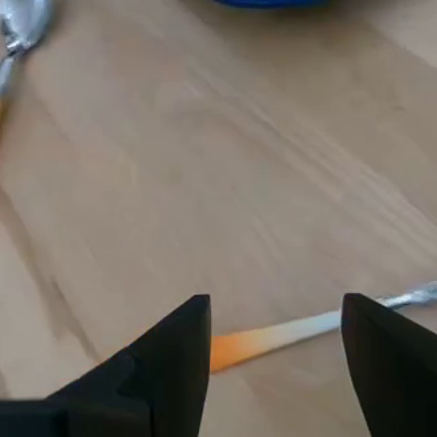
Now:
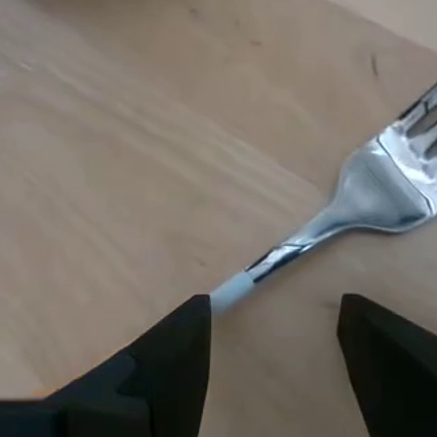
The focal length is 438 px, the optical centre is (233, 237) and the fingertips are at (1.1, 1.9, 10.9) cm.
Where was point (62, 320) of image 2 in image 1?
[225, 286]
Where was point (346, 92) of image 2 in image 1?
out of view
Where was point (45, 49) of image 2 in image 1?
[236, 81]
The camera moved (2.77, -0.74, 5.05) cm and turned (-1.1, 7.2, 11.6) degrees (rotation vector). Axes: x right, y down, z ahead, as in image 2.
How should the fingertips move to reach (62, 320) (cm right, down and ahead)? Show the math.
Same point in image 1: (225, 286)
Lens distortion: small
Corrected for the turn = (225, 286) rotated by (1.1, -7.2, -11.6) degrees = (179, 284)
Parallax in x = 179 - 62 = 117 px
Pixels from centre = 179 - 233 = -54 px
Depth = (focal length * move right - pixels from centre * move ahead) / parallax = (438 * 2.77 - (-54) * 5.05) / 117 = (1213.26 - (-272.7)) / 117 = 1485.96 / 117 = 12.7 cm
Right of the camera = (x - centre x) * depth / focal length = (62 - 233) * 12.7 / 438 = -5.0 cm
Down from the camera = (y - centre y) * depth / focal length = (320 - 237) * 12.7 / 438 = 2.4 cm
From the fingertips = (right, down, depth) - fingertips = (-5.0, 2.4, 12.7) - (1.1, 1.9, 10.9) = (-6.1, 0.5, 1.8) cm
Is that point where the fingertips would close? no
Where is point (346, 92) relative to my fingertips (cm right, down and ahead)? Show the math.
Same point in image 1: out of view, so can't triangulate
Depth by eye: about 12.3 cm
Right of the camera = (x - centre x) * depth / focal length = (346 - 233) * 12.3 / 438 = 3.2 cm
Down from the camera = (y - centre y) * depth / focal length = (92 - 237) * 12.3 / 438 = -4.1 cm
From the fingertips = (right, down, depth) - fingertips = (3.2, -4.1, 12.3) - (1.1, 1.9, 10.9) = (2.1, -6.0, 1.4) cm
Is that point where the fingertips would close? no
